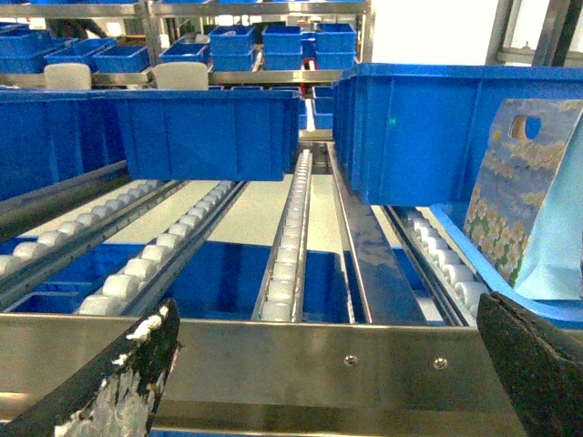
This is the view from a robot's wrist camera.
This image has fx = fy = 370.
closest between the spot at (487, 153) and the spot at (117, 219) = the spot at (487, 153)
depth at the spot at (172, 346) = 9.6 centimetres
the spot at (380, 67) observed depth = 40.7 centimetres
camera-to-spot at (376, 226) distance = 40.1 centimetres
